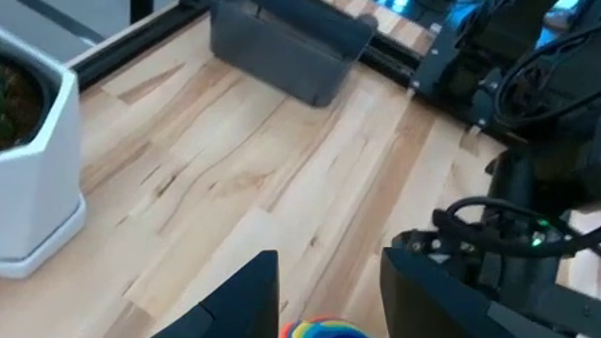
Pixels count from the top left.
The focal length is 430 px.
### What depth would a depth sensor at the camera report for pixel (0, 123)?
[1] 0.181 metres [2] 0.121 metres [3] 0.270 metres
[3] 0.270 metres

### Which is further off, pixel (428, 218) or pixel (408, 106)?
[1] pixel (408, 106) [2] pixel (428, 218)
[1] pixel (408, 106)

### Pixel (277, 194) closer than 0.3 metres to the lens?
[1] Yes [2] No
[2] No

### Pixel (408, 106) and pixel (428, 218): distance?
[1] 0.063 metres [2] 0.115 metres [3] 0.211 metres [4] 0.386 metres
[3] 0.211 metres

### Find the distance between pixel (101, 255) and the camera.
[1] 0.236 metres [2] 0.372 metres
[2] 0.372 metres

